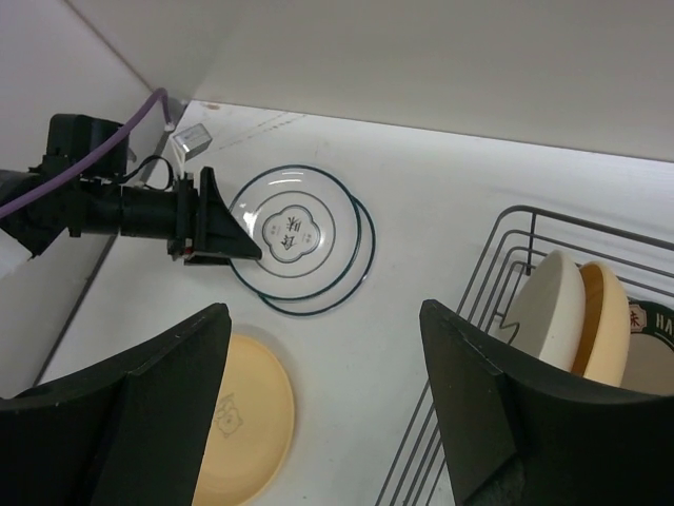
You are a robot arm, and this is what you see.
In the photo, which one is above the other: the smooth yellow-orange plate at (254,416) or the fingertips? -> the fingertips
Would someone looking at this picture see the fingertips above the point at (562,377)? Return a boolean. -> true
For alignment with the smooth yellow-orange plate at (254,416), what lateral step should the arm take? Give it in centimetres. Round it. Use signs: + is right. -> -10
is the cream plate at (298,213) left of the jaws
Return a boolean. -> true
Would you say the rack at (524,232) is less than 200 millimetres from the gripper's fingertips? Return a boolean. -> false
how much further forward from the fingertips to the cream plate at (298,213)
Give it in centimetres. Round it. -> 34
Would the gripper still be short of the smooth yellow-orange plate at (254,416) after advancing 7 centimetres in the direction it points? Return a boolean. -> true
